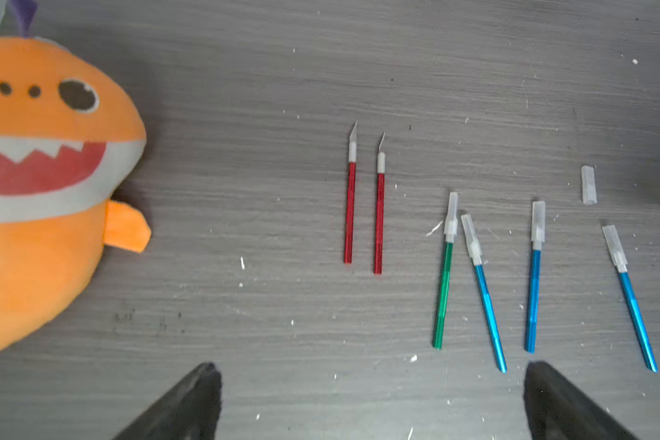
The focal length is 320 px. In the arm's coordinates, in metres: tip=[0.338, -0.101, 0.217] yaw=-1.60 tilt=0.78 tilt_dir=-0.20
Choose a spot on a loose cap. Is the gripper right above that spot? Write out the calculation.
Loose cap: pixel (588, 184)
Spot straight below the gripper: (329, 332)
Error right in the picture ≈ 0.283 m
Error up in the picture ≈ 0.143 m
Picture right, in the arm's axes = (cos(yaw), sin(yaw)) = (cos(-1.60), sin(-1.60)) = (-0.029, -1.000)
Picture up, in the arm's axes = (-sin(yaw), cos(yaw)) = (1.000, -0.029)
Move = error right × picture right + error up × picture up = 0.283 × (-0.029, -1.000) + 0.143 × (1.000, -0.029) = (0.135, -0.287) m
New position = tip + move = (0.338, -0.101) + (0.135, -0.287) = (0.473, -0.388) m
Distance to move = √(0.135² + (-0.287)²) = 0.317 m
Lined up (within 0.02 m)? 0.317 ≥ 0.02, so no
